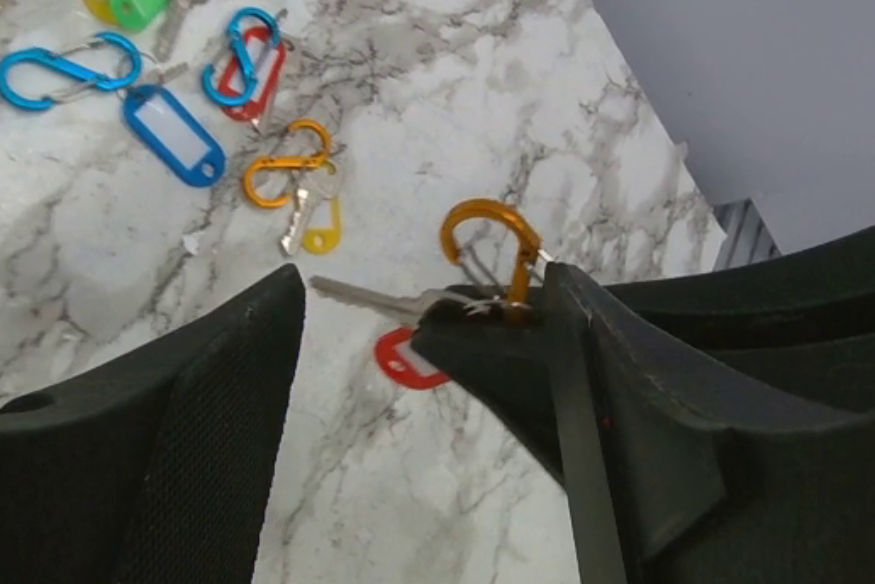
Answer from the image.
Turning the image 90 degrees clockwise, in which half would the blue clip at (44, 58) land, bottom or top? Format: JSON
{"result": "top"}
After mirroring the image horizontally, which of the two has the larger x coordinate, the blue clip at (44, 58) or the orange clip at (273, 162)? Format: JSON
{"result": "the blue clip"}
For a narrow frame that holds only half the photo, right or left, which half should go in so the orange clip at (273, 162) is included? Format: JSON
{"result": "left"}
